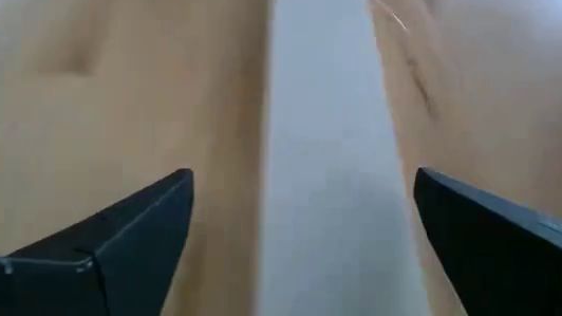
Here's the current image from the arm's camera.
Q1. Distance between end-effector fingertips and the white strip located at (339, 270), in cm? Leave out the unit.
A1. 2.7

